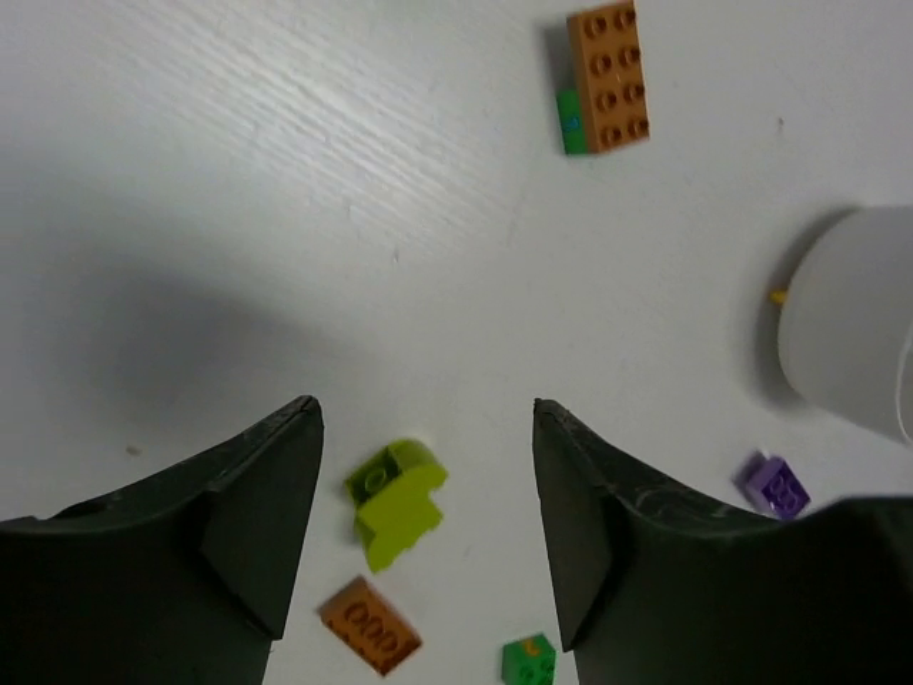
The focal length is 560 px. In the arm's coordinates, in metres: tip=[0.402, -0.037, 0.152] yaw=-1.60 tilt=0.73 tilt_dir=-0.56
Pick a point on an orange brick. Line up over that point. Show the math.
Orange brick: at (357, 614)
Where the gripper would land: (318, 312)
Error right in the image ≈ 0.011 m
Error up in the image ≈ -0.179 m
Image right, in the arm's axes = (cos(yaw), sin(yaw)) = (cos(-1.60), sin(-1.60)) = (-0.029, -1.000)
Image up, in the arm's axes = (-sin(yaw), cos(yaw)) = (1.000, -0.029)
Move = error right × image right + error up × image up = 0.011 × (-0.029, -1.000) + (-0.179) × (1.000, -0.029) = (-0.179, -0.006) m
Goal = tip + move = (0.402, -0.037) + (-0.179, -0.006) = (0.223, -0.043) m
Distance to move = √((-0.179)² + (-0.006)²) = 0.179 m
Lined up before moving (within 0.02 m)? 0.179 ≥ 0.02, so no
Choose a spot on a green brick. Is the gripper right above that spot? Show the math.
Green brick: at (528, 660)
Where the gripper would land: (318, 312)
Error right in the image ≈ 0.126 m
Error up in the image ≈ -0.250 m
Image right, in the arm's axes = (cos(yaw), sin(yaw)) = (cos(-1.60), sin(-1.60)) = (-0.029, -1.000)
Image up, in the arm's axes = (-sin(yaw), cos(yaw)) = (1.000, -0.029)
Move = error right × image right + error up × image up = 0.126 × (-0.029, -1.000) + (-0.250) × (1.000, -0.029) = (-0.254, -0.119) m
Goal = tip + move = (0.402, -0.037) + (-0.254, -0.119) = (0.148, -0.156) m
Distance to move = √((-0.254)² + (-0.119)²) = 0.280 m
Lined up (within 0.02 m)? 0.280 ≥ 0.02, so no
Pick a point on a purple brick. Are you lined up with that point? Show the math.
Purple brick: at (775, 488)
Where the gripper would land: (318, 312)
Error right in the image ≈ 0.332 m
Error up in the image ≈ -0.159 m
Image right, in the arm's axes = (cos(yaw), sin(yaw)) = (cos(-1.60), sin(-1.60)) = (-0.029, -1.000)
Image up, in the arm's axes = (-sin(yaw), cos(yaw)) = (1.000, -0.029)
Move = error right × image right + error up × image up = 0.332 × (-0.029, -1.000) + (-0.159) × (1.000, -0.029) = (-0.169, -0.327) m
Goal = tip + move = (0.402, -0.037) + (-0.169, -0.327) = (0.233, -0.364) m
Distance to move = √((-0.169)² + (-0.327)²) = 0.368 m
Lined up (within 0.02 m)? 0.368 ≥ 0.02, so no
